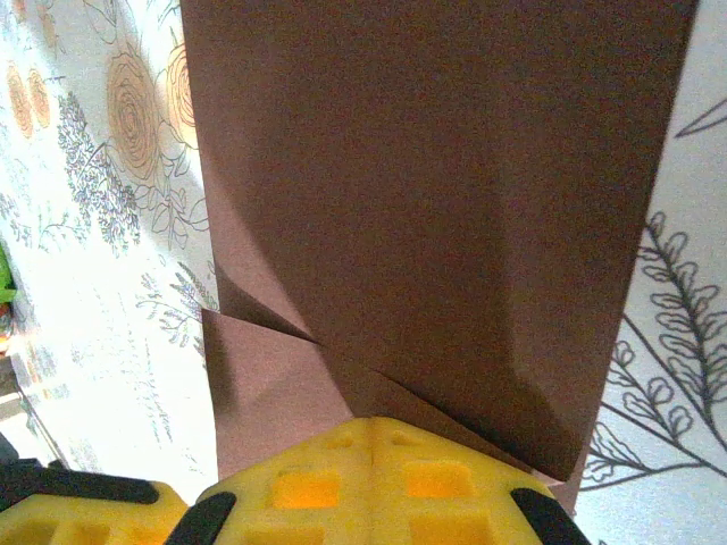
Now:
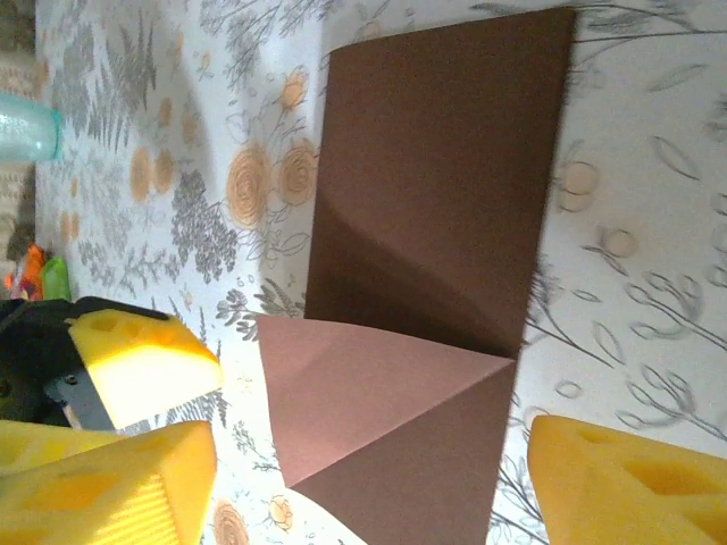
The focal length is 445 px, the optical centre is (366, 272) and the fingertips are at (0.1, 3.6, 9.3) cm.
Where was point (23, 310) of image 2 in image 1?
out of view
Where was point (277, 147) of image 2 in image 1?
[155, 44]
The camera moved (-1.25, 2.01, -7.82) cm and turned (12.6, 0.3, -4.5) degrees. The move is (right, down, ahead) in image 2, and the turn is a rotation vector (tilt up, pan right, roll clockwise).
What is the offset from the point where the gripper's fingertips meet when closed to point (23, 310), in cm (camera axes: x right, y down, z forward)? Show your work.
In image 1: out of view, so can't triangulate
Depth ≈ 18.8 cm
Right of the camera ≈ -14.7 cm
Down from the camera ≈ 1.6 cm
From the fingertips = (right, down, depth) - fingertips = (-14.7, 1.6, 18.8) - (0.1, 3.6, 9.3) = (-14.8, -2.0, 9.5) cm
Between the fingers? no
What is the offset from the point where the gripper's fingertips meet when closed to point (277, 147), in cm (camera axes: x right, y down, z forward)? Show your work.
In image 1: (155, 44)
Lens distortion: small
With the camera's turn undone = (155, 44) rotated by (-12.6, -0.3, 4.5) degrees = (183, 142)
Disparity in x = 183 - 277 = -94 px
Pixels from centre = 183 - 366 = -183 px
Depth = (focal length * move right - pixels from centre * move ahead) / disparity = (445 * (-1.25) - (-183) * (-7.82)) / (-94) = (-556.25 - 1431.06) / (-94) = -1987.31 / (-94) = 21.1 cm
Right of the camera = (x - centre x) * depth / focal length = (277 - 366) * 21.1 / 445 = -4.2 cm
Down from the camera = (y - centre y) * depth / focal length = (147 - 272) * 21.1 / 445 = -5.9 cm
From the fingertips = (right, down, depth) - fingertips = (-4.2, -5.9, 21.1) - (0.1, 3.6, 9.3) = (-4.3, -9.5, 11.8) cm
Between the fingers? no
